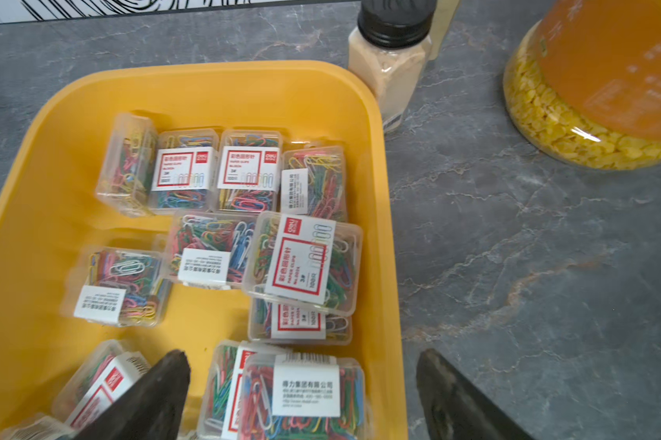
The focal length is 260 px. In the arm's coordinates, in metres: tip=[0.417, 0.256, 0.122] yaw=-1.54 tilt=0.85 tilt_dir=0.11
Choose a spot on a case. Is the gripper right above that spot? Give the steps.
Case: at (301, 398)
Where the gripper would land: (314, 347)
Error right in the picture: about -0.007 m
Error up in the picture: about -0.022 m
Picture right, in the arm's axes = (cos(yaw), sin(yaw)) = (cos(-1.54), sin(-1.54)) = (0.031, -1.000)
Picture up, in the arm's axes = (-sin(yaw), cos(yaw)) = (1.000, 0.031)
Move = error right * picture right + error up * picture up = -0.007 * (0.031, -1.000) + (-0.022) * (1.000, 0.031) = (-0.022, 0.006) m
New position = tip + move = (0.417, 0.256) + (-0.022, 0.006) = (0.395, 0.262) m
Distance to move = sqrt((-0.022)^2 + 0.006^2) = 0.023 m
Lined up (within 0.02 m)? 0.023 >= 0.02, so no
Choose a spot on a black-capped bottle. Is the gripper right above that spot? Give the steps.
Black-capped bottle: at (390, 52)
Where the gripper would land: (314, 347)
Error right in the picture: about 0.050 m
Error up in the picture: about 0.153 m
Picture right, in the arm's axes = (cos(yaw), sin(yaw)) = (cos(-1.54), sin(-1.54)) = (0.031, -1.000)
Picture up, in the arm's axes = (-sin(yaw), cos(yaw)) = (1.000, 0.031)
Move = error right * picture right + error up * picture up = 0.050 * (0.031, -1.000) + 0.153 * (1.000, 0.031) = (0.155, -0.045) m
New position = tip + move = (0.417, 0.256) + (0.155, -0.045) = (0.572, 0.211) m
Distance to move = sqrt(0.155^2 + (-0.045)^2) = 0.161 m
Lined up (within 0.02 m)? 0.161 >= 0.02, so no
